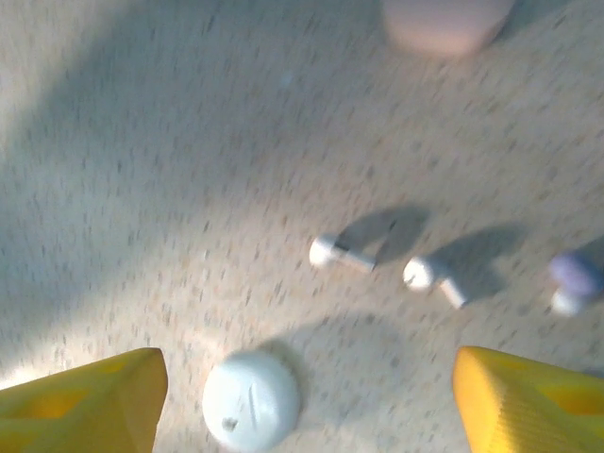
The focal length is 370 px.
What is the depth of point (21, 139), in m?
0.252
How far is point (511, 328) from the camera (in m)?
0.170
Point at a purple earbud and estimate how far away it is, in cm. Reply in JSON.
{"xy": [574, 278], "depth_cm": 15.5}
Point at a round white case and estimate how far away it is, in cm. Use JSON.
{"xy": [252, 399], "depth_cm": 17.5}
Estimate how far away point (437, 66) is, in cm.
18.8
